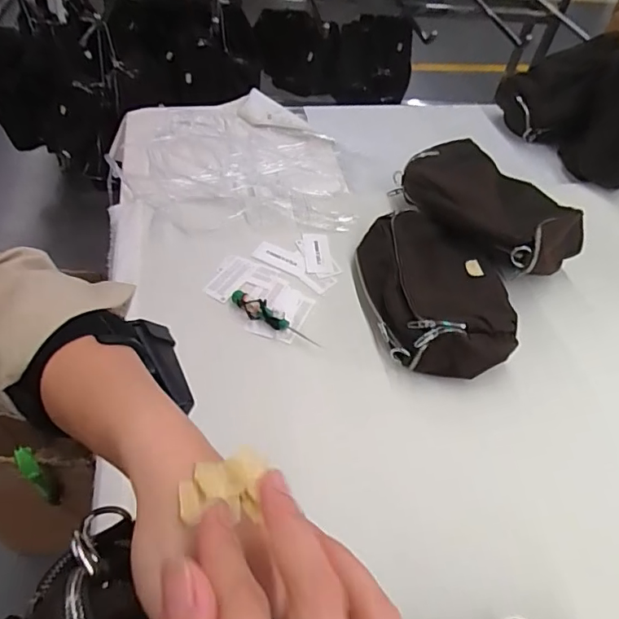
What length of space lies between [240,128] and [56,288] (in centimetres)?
78.9

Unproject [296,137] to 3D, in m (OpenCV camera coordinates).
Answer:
(-0.025, -0.344, 0.994)

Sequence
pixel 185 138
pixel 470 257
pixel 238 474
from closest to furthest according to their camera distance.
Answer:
pixel 238 474
pixel 470 257
pixel 185 138

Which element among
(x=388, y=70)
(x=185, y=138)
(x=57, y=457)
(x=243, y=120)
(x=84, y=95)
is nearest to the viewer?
(x=57, y=457)

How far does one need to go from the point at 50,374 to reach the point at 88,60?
1.895 m

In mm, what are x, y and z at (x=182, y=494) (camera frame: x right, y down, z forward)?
(-53, 78, 216)

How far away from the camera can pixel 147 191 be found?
33.33 inches

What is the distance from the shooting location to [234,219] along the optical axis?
77.6 cm

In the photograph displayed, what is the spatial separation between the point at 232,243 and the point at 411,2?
6.402ft

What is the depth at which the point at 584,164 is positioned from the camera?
1014 millimetres

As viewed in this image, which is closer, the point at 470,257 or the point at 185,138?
the point at 470,257

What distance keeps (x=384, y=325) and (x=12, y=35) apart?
1930 millimetres

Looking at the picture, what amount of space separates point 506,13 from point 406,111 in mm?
1544

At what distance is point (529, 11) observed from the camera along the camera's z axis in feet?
7.302

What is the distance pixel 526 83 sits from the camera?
3.644ft

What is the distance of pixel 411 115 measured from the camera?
110.3cm

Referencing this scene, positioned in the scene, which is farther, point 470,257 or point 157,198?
point 157,198

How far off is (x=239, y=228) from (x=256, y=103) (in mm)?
436

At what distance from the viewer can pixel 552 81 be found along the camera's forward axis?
1063 millimetres

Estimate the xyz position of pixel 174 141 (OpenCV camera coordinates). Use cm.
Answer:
(-25.4, -31.7, 93.4)

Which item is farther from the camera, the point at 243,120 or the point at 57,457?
the point at 243,120

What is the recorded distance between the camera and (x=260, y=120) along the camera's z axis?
1.022 metres

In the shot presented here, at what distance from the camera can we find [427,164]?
825mm
